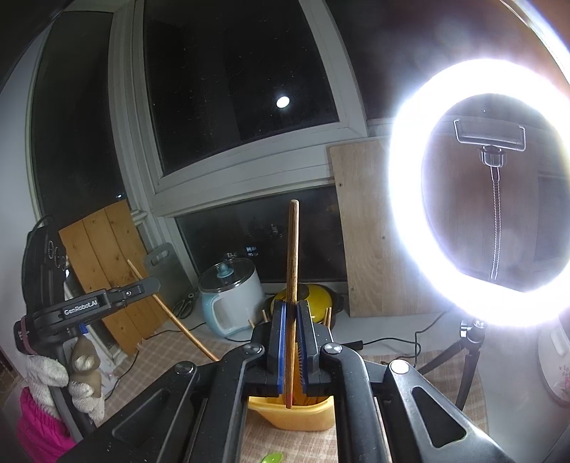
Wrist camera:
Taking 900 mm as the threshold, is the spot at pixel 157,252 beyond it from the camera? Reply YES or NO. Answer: NO.
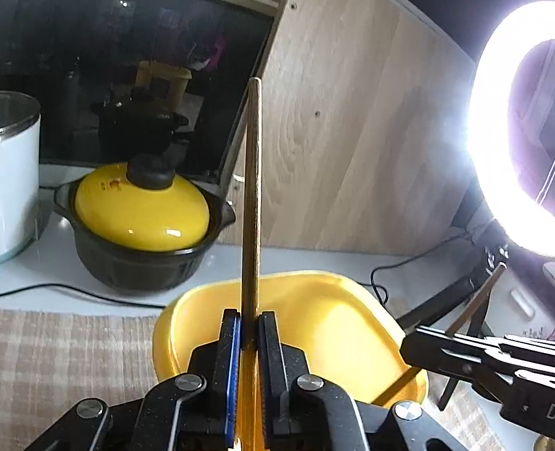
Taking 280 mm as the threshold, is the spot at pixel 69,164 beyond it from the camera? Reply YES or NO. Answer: YES.
